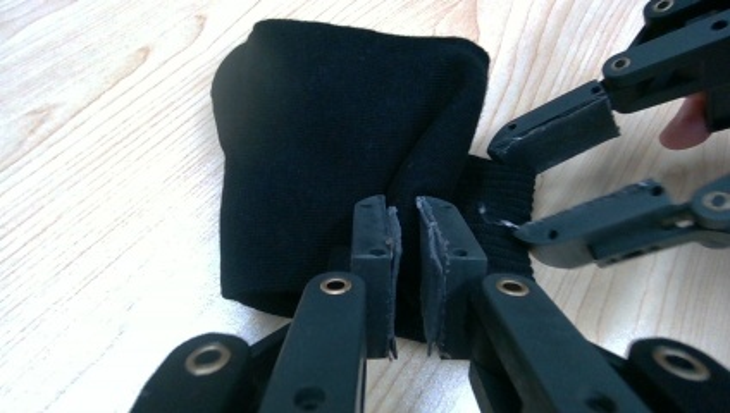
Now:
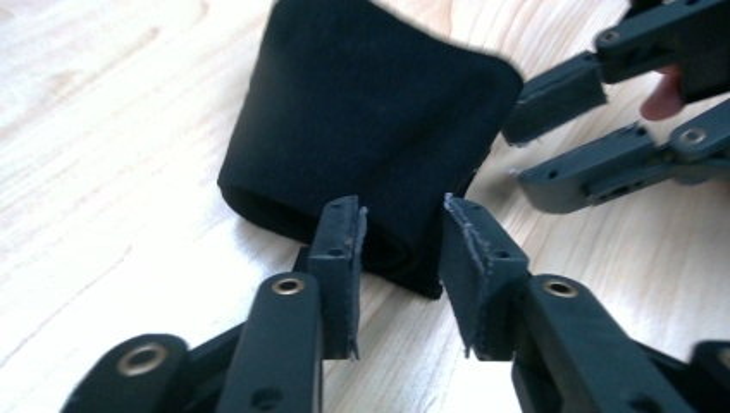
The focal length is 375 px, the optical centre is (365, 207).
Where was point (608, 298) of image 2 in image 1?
hidden
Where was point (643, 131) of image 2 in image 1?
moved
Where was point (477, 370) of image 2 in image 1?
out of view
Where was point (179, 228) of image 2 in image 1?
[183, 296]
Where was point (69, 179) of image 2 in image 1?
[52, 240]
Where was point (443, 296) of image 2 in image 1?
hidden
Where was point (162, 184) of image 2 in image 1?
[160, 242]
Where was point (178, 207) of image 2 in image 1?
[180, 270]
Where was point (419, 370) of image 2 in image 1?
out of view
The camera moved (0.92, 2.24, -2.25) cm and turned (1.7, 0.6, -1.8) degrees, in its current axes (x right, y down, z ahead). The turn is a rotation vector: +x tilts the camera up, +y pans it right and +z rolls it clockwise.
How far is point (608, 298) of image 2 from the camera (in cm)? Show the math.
Match in image 1: hidden, so can't triangulate
Depth by eye: about 14.3 cm
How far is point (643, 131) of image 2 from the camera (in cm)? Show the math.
Match in image 1: it moved, so can't triangulate
Depth by eye: about 11.1 cm
